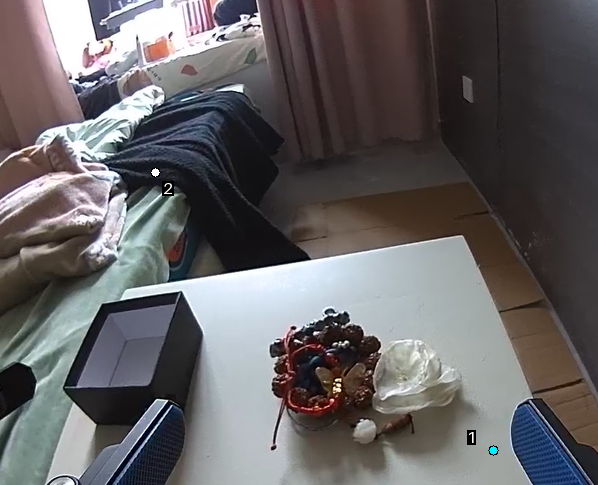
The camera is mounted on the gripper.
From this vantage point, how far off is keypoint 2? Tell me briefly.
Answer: 804 mm from the camera.
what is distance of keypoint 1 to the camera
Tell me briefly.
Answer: Roughly 221 mm from the viewpoint.
